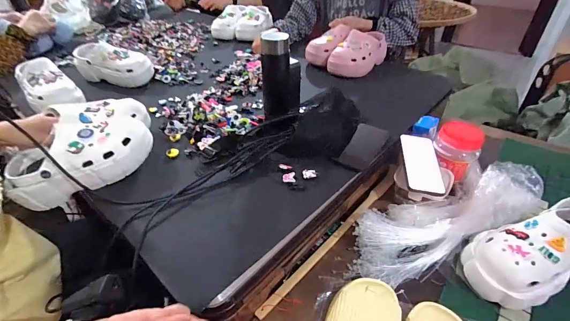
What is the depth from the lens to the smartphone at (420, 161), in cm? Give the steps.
Edge pixels: (417, 136), (428, 194)
Actual size across the line of sight ≈ 12.8 cm
Apparent size = √((428 − 417)² + (194 − 136)²) = 59 px
Focal length ≈ 300 px
Distance from the camera = focal length × actual size / apparent size = 300 × 12.8 / 59 = 65.1 cm
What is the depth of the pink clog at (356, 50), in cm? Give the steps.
Edge pixels: (330, 54), (386, 54)
Actual size across the line of sight ≈ 18.6 cm
Apparent size = 386 − 330 = 56 px
Distance from the camera = focal length × actual size / apparent size = 300 × 18.6 / 56 = 99.6 cm
